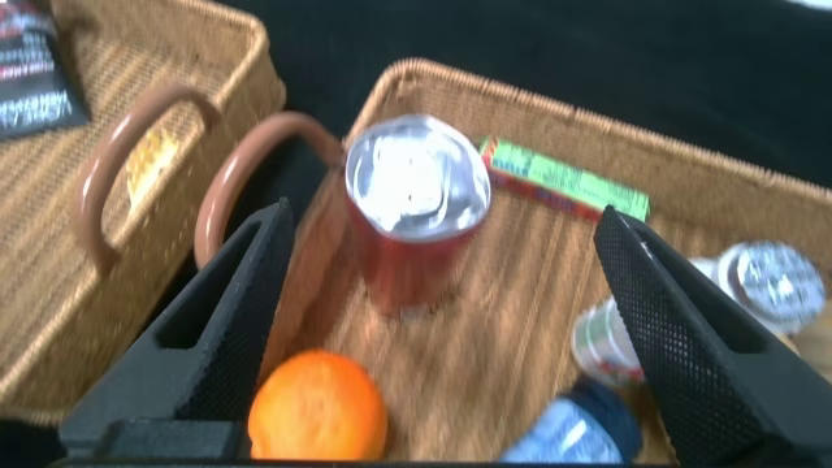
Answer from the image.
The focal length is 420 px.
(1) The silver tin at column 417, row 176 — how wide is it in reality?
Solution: 5.2 centimeters
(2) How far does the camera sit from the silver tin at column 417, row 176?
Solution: 15.9 centimeters
